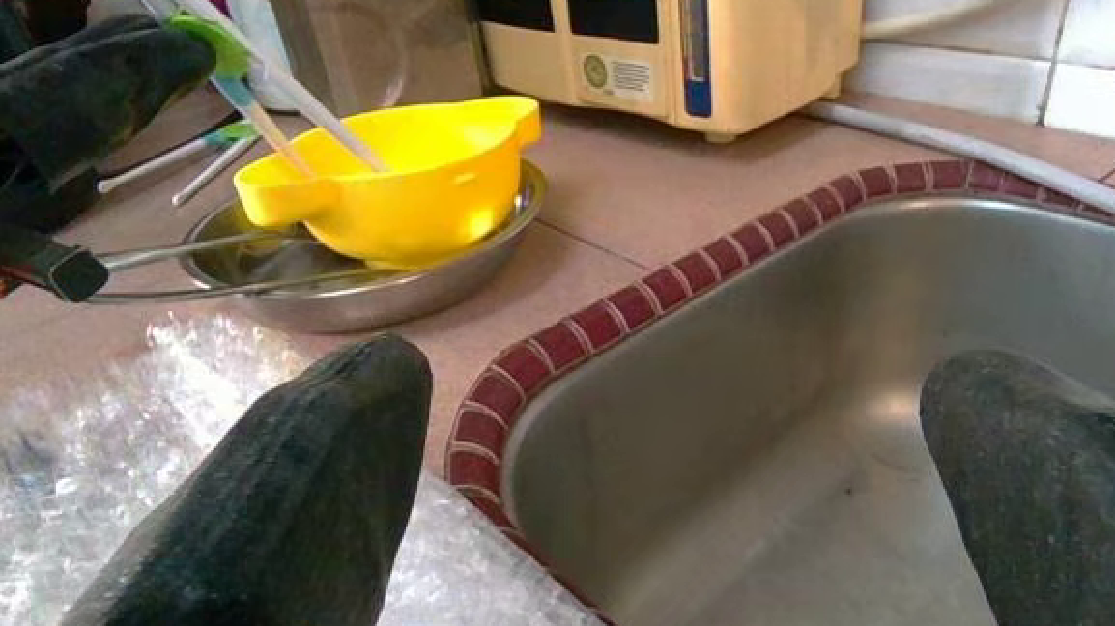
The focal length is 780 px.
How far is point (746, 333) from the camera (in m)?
0.375
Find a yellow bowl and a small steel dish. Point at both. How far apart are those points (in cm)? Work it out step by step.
Yellow bowl: pixel (449, 188), depth ≈ 31.8 cm
Small steel dish: pixel (354, 298), depth ≈ 30.1 cm
Difference in the image plane ≈ 5.6 cm
Depth difference = 31.8 − 30.1 = 1.7 cm
Straight-line distance = √(difference in the image plane² + depth difference²) = √(5.6² + 1.7²) = 5.9 cm
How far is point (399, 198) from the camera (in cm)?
31.3
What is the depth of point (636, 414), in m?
0.338
